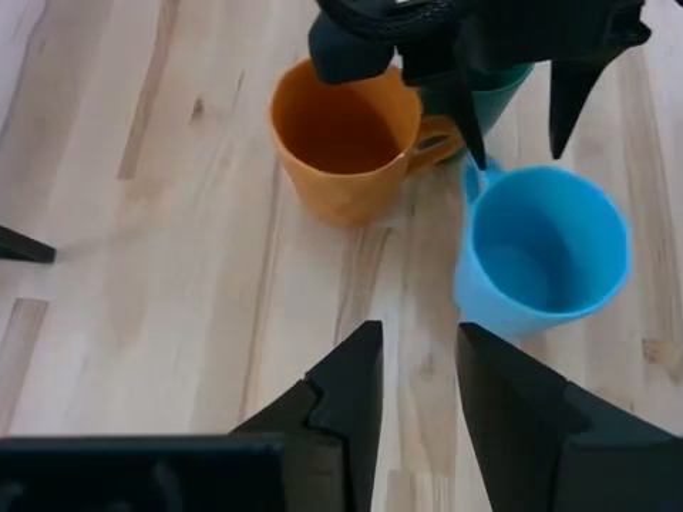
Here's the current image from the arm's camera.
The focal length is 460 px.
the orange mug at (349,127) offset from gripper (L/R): left 33 mm
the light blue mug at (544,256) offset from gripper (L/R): right 102 mm
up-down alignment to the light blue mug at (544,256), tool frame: down 51 mm
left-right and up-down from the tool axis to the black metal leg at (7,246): left 238 mm / down 32 mm
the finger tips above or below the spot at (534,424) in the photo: above
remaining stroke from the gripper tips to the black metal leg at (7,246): 167 mm
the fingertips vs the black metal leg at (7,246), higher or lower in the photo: lower
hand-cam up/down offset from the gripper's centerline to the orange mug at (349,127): up 32 mm
